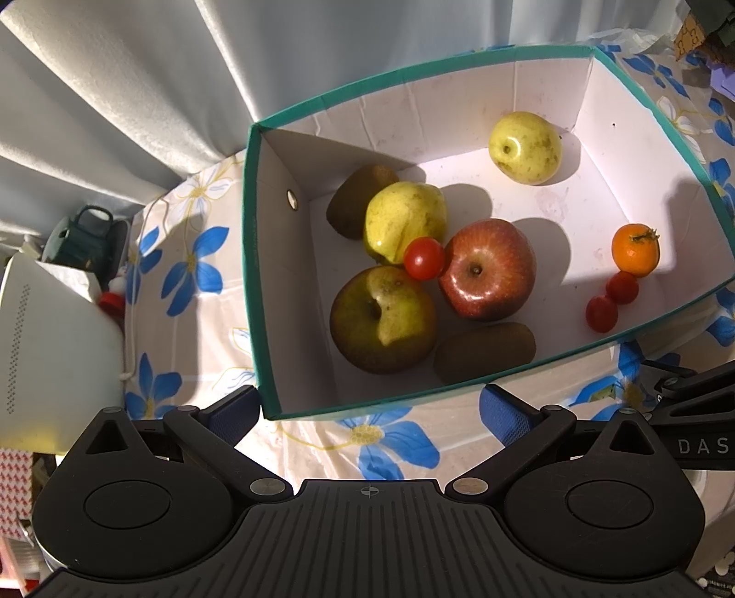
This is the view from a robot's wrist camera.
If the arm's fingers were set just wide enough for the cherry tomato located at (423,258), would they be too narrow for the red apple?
yes
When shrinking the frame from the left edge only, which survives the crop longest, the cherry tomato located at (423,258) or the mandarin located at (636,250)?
the mandarin
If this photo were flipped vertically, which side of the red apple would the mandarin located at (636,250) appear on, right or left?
right
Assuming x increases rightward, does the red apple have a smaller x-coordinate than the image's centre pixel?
no
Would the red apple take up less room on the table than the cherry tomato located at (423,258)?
no
